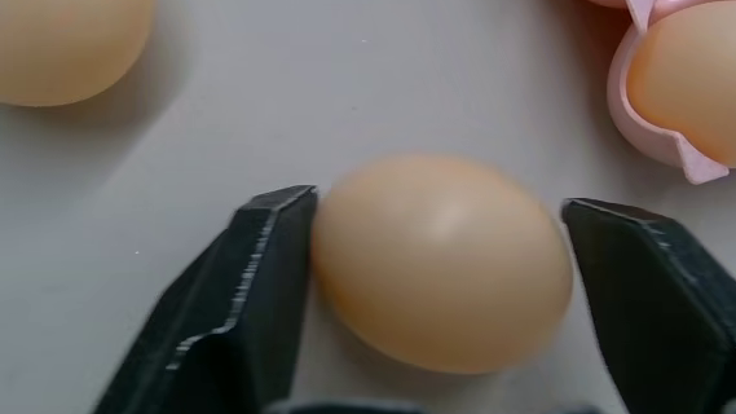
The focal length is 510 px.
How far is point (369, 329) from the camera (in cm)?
8.4
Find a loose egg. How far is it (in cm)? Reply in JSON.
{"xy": [440, 263], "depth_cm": 7.8}
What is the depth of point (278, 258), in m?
0.07
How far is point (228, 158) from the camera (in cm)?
10.5
